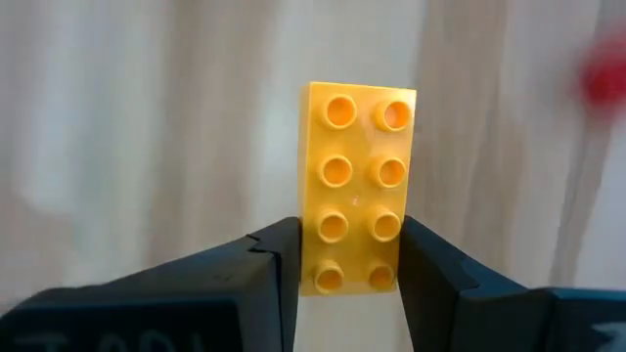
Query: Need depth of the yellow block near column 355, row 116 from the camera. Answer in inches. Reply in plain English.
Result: The distance between the lens and the yellow block near column 355, row 116 is 3.3 in.
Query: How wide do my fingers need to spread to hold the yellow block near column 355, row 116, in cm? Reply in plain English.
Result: The width of the yellow block near column 355, row 116 is 3.1 cm.
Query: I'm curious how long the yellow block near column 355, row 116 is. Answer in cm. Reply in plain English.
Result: Based on the photo, the length of the yellow block near column 355, row 116 is estimated at 6.0 cm.
